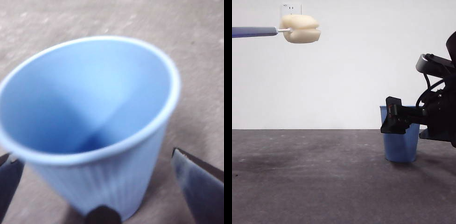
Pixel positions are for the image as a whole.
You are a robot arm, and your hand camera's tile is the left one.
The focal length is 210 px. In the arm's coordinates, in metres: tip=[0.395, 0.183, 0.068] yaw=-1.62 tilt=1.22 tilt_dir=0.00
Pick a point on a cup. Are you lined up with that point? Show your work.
Cup: pixel (86, 108)
Going straight down, the gripper lands at: (106, 191)
Error right in the picture ≈ -0.008 m
Error up in the picture ≈ 0.030 m
Picture right, in the arm's axes = (cos(yaw), sin(yaw)) = (cos(-1.62), sin(-1.62)) = (-0.049, -0.999)
Picture up, in the arm's axes = (-sin(yaw), cos(yaw)) = (0.999, -0.049)
Move = error right × picture right + error up × picture up = -0.008 × (-0.049, -0.999) + 0.030 × (0.999, -0.049) = (0.030, 0.007) m
Target = tip + move = (0.395, 0.183) + (0.030, 0.007) = (0.425, 0.190) m
Distance to move = √(0.030² + 0.007²) = 0.031 m
Lined up (within 0.02 m)? 0.031 ≥ 0.02, so no
